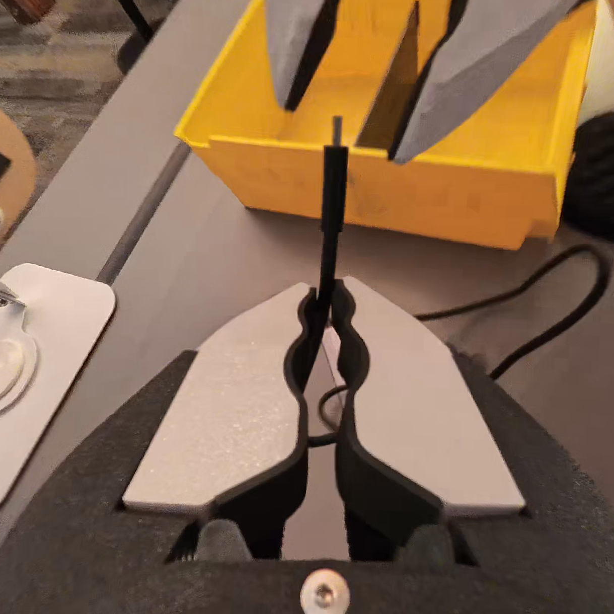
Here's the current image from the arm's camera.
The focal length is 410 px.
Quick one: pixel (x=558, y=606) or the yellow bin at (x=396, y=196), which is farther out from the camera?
The yellow bin at (x=396, y=196)

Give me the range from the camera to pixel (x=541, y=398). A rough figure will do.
270 mm

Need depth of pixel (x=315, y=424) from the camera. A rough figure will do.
307 mm

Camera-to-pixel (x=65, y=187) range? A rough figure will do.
516 mm

